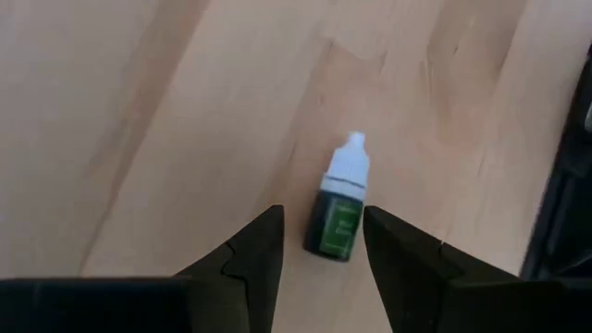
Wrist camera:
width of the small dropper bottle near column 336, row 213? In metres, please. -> Around 0.017m.
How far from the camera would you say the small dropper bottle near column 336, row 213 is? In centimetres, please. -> Around 11.3cm.
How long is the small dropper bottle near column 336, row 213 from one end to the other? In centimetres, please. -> Around 5.3cm.
